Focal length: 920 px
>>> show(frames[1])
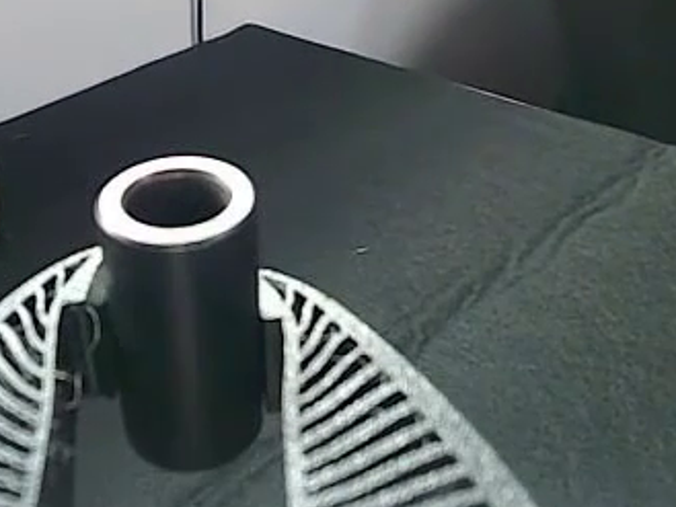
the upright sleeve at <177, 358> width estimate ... 0.9 in
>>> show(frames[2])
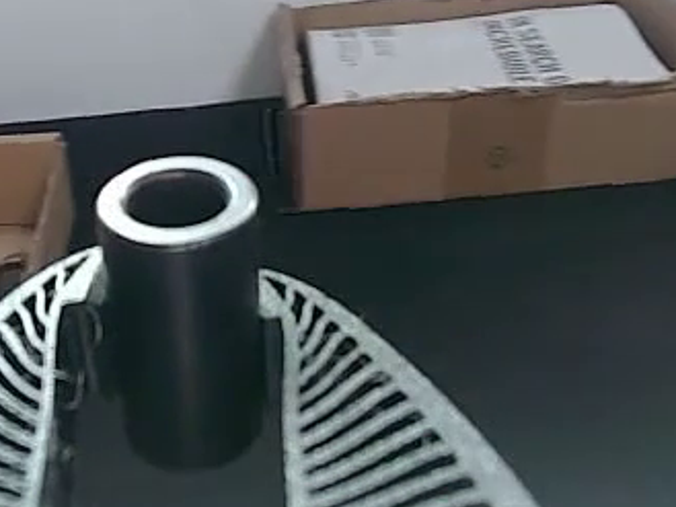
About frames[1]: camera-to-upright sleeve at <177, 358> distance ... 4.6 in
